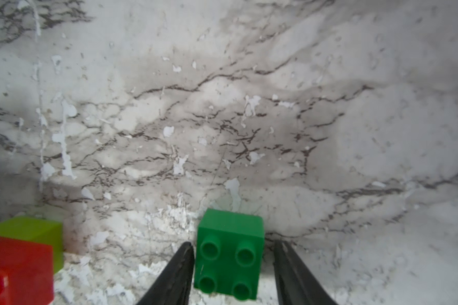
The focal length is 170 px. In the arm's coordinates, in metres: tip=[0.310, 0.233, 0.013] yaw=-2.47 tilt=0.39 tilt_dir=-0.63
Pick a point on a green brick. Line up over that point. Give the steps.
Green brick: pixel (230, 253)
Going straight down, the gripper lands at: (231, 253)
Error right in the image ≈ 0.001 m
Error up in the image ≈ 0.008 m
Image right, in the arm's axes = (cos(yaw), sin(yaw)) = (cos(-2.47), sin(-2.47)) = (-0.783, -0.622)
Image up, in the arm's axes = (-sin(yaw), cos(yaw)) = (0.622, -0.783)
Move = error right × image right + error up × image up = 0.001 × (-0.783, -0.622) + 0.008 × (0.622, -0.783) = (0.004, -0.007) m
Goal = tip + move = (0.310, 0.233) + (0.004, -0.007) = (0.314, 0.226) m
Length of the move = √(0.004² + (-0.007)²) = 0.008 m
Lined up before moving (within 0.02 m)? 0.008 < 0.02, so yes
